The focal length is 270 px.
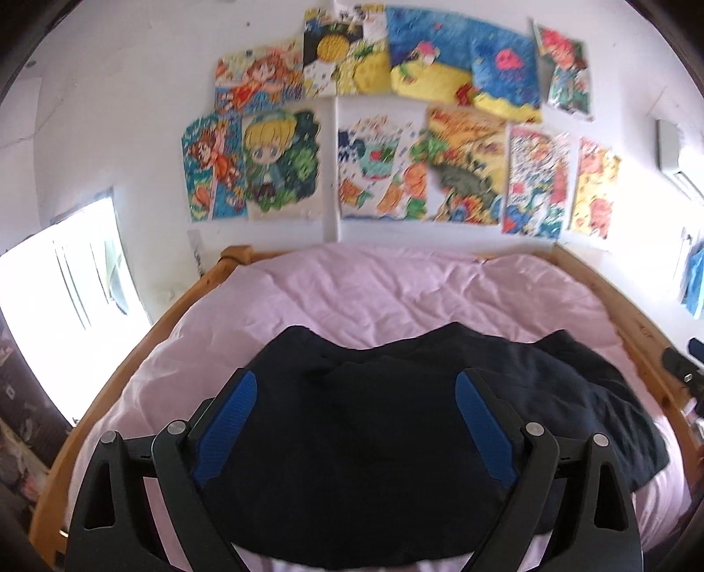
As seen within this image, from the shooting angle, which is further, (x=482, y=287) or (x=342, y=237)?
(x=342, y=237)

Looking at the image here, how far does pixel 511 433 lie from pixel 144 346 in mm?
563

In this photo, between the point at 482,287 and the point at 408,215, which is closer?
the point at 482,287

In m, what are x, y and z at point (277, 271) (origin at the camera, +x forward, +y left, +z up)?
(0.616, 0.180, 0.060)

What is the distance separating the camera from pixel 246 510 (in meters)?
0.135

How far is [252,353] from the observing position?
36.9 centimetres

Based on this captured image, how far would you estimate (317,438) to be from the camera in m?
0.197

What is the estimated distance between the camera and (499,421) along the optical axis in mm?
72

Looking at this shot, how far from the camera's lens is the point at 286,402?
233 mm

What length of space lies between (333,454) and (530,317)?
534 millimetres

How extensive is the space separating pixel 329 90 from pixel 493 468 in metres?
0.786

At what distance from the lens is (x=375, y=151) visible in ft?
2.201

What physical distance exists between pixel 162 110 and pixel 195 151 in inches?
9.05

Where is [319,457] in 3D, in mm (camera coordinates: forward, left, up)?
(180, 27, -121)

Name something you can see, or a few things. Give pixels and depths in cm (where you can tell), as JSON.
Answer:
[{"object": "dark navy garment", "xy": [361, 431], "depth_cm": 20.1}, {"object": "bright window", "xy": [57, 299]}, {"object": "pink bed cover", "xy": [396, 291], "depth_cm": 60.7}]

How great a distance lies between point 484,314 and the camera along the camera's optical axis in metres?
0.559

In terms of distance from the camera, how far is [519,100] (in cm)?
53.6

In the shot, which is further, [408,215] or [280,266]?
[408,215]
